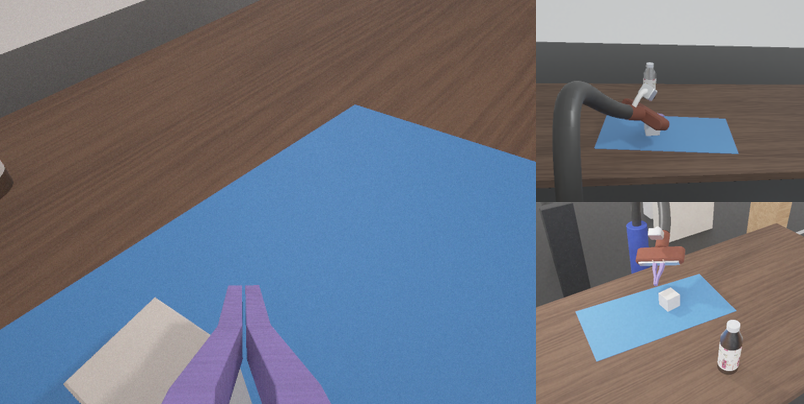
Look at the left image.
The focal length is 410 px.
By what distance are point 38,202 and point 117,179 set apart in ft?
0.215

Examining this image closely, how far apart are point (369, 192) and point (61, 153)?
286mm

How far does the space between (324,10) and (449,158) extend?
1.329 ft

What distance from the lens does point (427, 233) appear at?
0.813ft

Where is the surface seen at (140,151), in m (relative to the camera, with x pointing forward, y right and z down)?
(0.368, -0.115, -0.046)

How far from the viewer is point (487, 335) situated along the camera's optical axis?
0.640ft

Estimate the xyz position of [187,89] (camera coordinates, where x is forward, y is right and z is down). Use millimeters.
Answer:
(457, -90, -124)

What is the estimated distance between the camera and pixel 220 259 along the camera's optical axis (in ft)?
0.828

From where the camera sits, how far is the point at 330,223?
264mm

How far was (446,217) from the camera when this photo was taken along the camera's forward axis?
0.256 meters

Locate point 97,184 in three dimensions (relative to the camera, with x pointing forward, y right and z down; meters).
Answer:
(0.336, -0.142, -0.015)

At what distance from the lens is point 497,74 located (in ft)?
1.275

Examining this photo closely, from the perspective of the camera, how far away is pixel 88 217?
0.304 meters

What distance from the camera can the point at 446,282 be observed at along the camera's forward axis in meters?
0.220

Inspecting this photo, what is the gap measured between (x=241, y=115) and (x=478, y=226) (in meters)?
0.231

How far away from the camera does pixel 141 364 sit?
15.3 cm

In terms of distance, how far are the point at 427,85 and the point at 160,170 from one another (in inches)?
10.10
